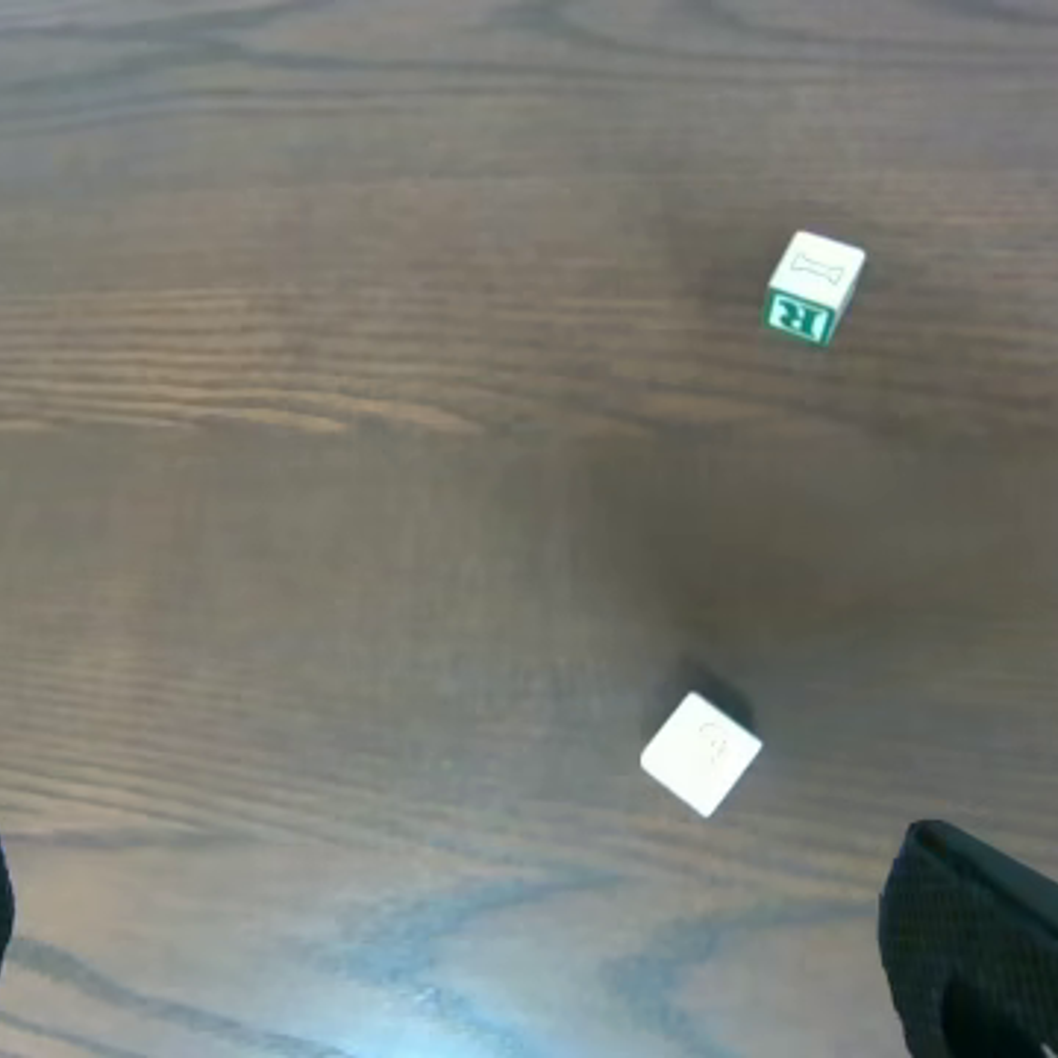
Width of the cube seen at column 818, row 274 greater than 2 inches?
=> no
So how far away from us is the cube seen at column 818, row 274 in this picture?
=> 39 centimeters, roughly.
